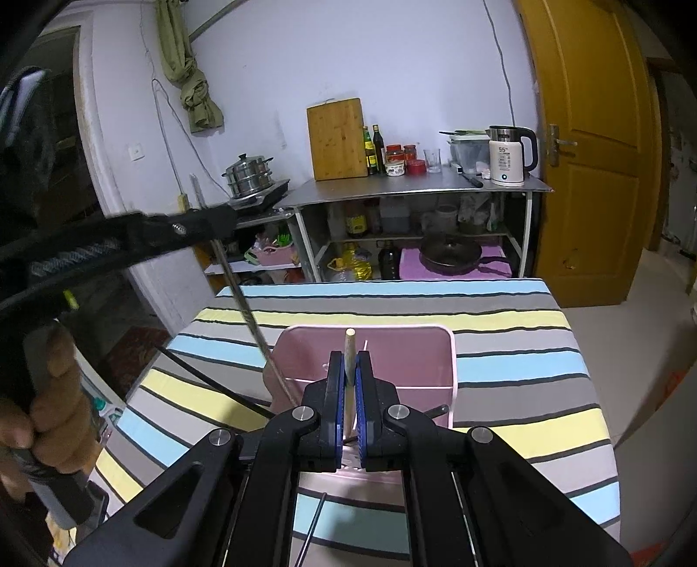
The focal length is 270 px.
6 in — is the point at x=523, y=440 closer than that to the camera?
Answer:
nope
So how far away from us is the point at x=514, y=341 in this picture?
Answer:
approx. 12.7 in
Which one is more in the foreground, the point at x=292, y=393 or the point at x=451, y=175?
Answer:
the point at x=292, y=393
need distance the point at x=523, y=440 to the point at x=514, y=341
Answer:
approx. 6.1 in
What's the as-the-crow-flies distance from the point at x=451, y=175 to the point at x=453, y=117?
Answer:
approx. 14.7 in
